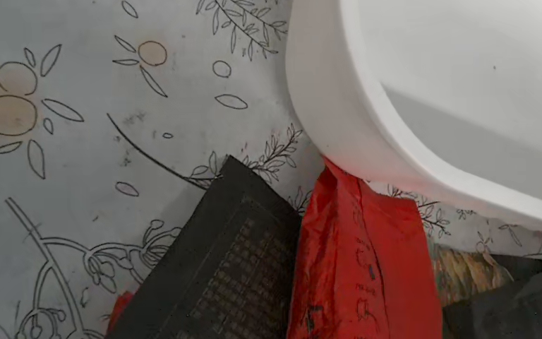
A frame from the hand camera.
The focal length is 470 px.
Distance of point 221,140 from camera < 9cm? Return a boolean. False
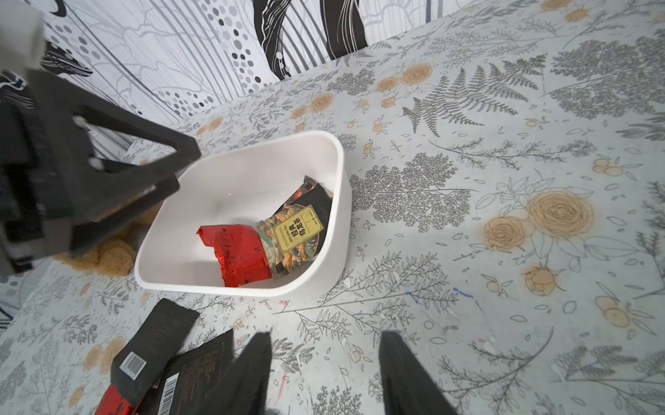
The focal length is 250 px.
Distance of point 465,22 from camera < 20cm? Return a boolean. False
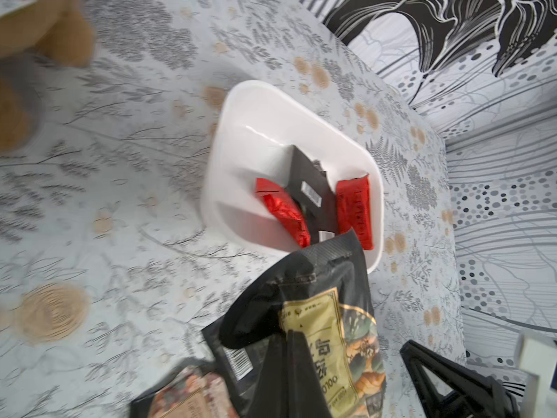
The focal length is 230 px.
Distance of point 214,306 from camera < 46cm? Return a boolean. True
